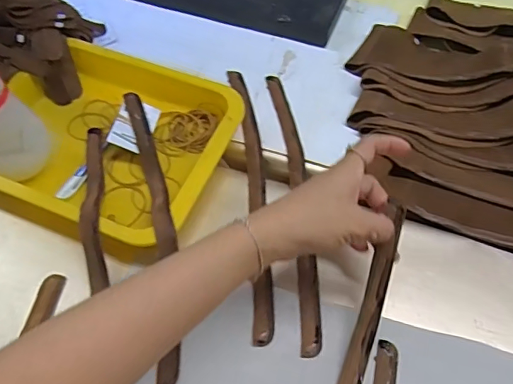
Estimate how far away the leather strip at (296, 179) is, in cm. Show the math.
Edge pixels: (278, 78), (316, 356)
Real size ≈ 28.5 cm
Size in pixels = √((316 - 278)² + (356 - 78)²) = 281 px
Focal length ≈ 490 px
Depth = focal length · real size / size in pixels = 490 · 28.5 / 281 = 49.7 cm
